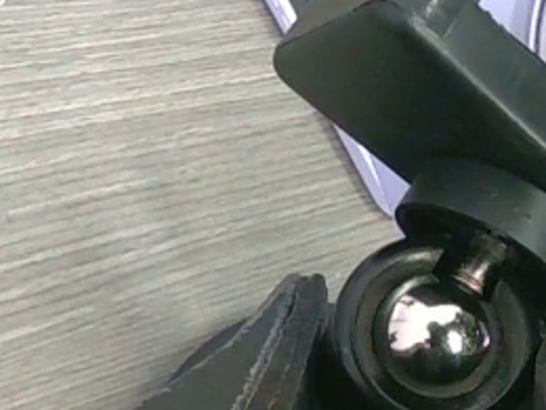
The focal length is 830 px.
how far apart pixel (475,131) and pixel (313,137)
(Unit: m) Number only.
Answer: 0.221
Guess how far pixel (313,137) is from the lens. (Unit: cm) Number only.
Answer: 31.5
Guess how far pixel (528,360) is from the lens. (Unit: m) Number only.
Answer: 0.103
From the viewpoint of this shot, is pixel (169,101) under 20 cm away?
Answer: No
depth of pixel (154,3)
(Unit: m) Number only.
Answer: 0.310
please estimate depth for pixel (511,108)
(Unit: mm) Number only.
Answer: 91
